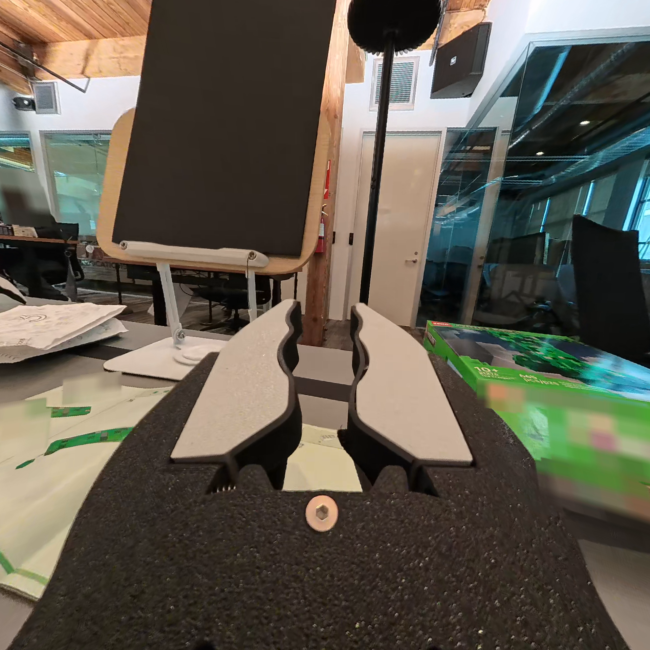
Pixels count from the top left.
Depth-wise, the grey table at (323, 366) exceeds the spot at (306, 211) by 8.8 centimeters.
The camera sees the spot at (383, 275) at a depth of 370.7 centimeters.
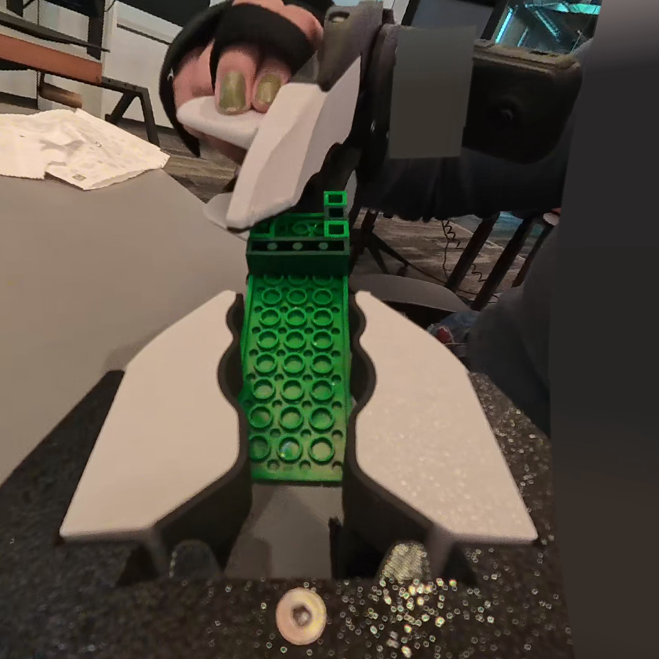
Depth-wise, the grey table at (14, 285) exceeds the green lego assembly at (296, 388) by 13.6 centimeters.
The camera sees the spot at (304, 296) at a depth of 13.0 centimeters.
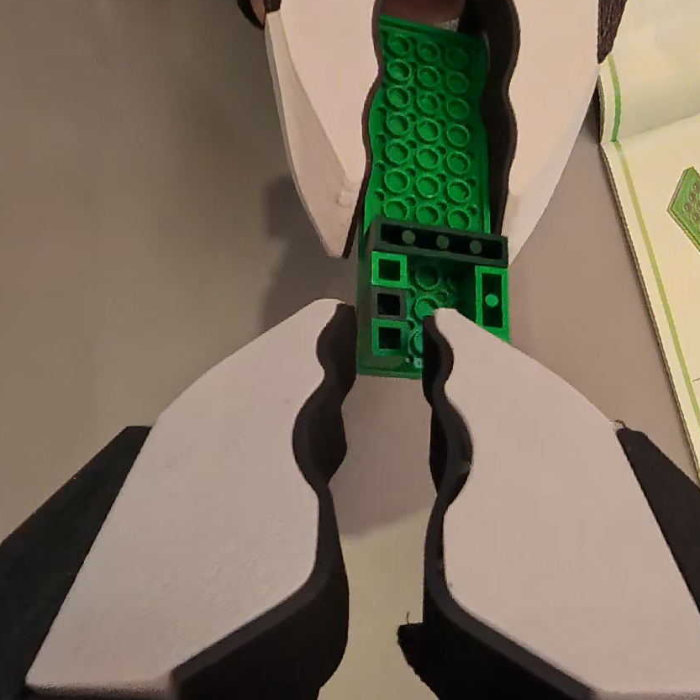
Depth-wise, the assembly at (427, 134) exceeds the spot at (274, 360) by 6.4 centimeters.
The camera sees the spot at (660, 187) at a depth of 26.4 centimeters.
